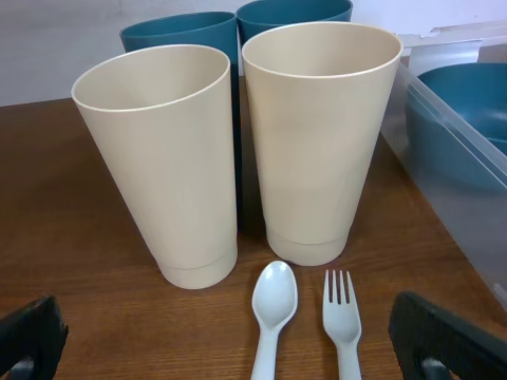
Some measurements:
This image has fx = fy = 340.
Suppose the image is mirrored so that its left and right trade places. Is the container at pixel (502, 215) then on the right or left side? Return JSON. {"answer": "left"}
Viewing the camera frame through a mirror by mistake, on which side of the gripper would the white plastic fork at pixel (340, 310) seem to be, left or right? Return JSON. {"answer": "left"}
